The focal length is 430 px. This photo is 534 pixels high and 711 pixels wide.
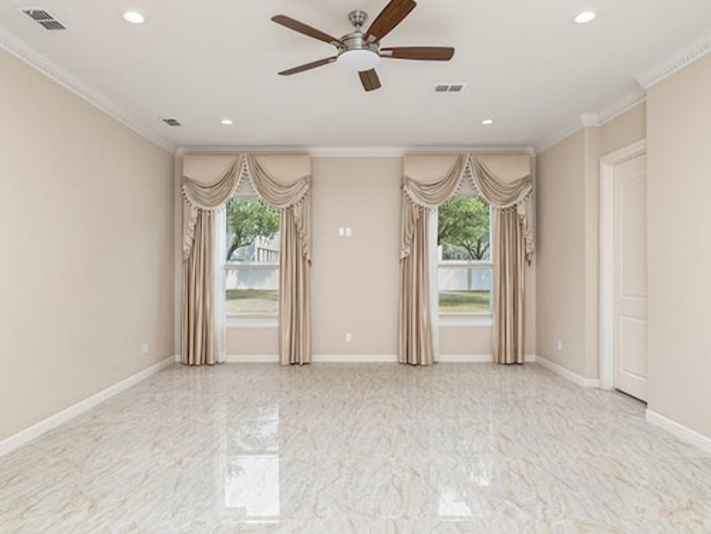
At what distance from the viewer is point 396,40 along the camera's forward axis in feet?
9.63

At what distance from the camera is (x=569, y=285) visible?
4.72 metres

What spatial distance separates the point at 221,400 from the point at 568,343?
12.2ft

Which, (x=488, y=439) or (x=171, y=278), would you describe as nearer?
(x=488, y=439)

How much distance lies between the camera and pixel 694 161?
292cm

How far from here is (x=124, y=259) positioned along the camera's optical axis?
4.33 meters

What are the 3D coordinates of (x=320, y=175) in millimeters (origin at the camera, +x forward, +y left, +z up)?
(5584, 455, 1183)

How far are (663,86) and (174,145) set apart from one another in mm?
5130

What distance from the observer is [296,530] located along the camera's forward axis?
6.67 ft

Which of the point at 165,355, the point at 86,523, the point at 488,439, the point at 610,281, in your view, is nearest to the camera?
the point at 86,523

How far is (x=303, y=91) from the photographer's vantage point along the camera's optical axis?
3.76 m

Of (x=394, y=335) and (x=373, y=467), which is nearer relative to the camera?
(x=373, y=467)

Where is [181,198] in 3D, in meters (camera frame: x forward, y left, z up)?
(5.56, 2.26, 0.88)

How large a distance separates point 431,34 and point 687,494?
312 cm

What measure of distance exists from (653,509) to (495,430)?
1.16m

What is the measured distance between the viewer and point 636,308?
397 cm

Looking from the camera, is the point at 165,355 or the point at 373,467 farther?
the point at 165,355

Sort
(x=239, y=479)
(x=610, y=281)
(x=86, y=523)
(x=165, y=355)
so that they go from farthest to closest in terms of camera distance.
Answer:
(x=165, y=355) → (x=610, y=281) → (x=239, y=479) → (x=86, y=523)

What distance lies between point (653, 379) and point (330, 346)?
3.47 meters

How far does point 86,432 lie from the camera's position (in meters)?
3.23

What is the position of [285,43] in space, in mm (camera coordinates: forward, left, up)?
(2959, 486, 1538)

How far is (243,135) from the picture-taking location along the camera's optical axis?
5041 millimetres

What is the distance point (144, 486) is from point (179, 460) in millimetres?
330
